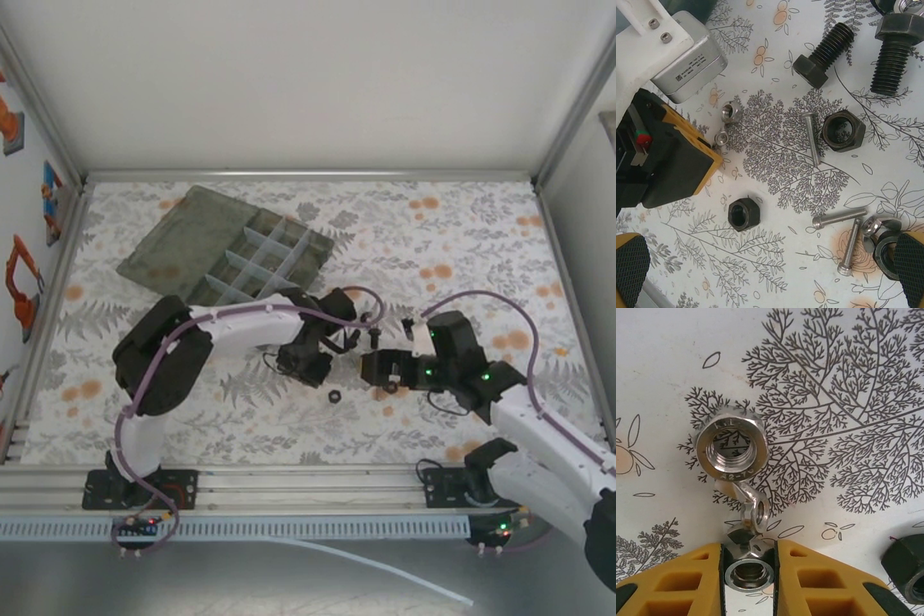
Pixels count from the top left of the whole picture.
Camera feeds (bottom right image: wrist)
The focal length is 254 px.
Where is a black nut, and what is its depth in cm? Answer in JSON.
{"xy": [920, 564], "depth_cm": 8.5}
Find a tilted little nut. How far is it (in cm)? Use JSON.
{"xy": [756, 510], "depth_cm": 8.1}
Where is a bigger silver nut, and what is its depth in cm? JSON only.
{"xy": [731, 448], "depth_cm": 7.6}
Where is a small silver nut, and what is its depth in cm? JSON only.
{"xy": [748, 572], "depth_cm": 9.4}
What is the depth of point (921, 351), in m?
0.065
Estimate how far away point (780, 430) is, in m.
0.074
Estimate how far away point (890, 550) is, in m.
0.097
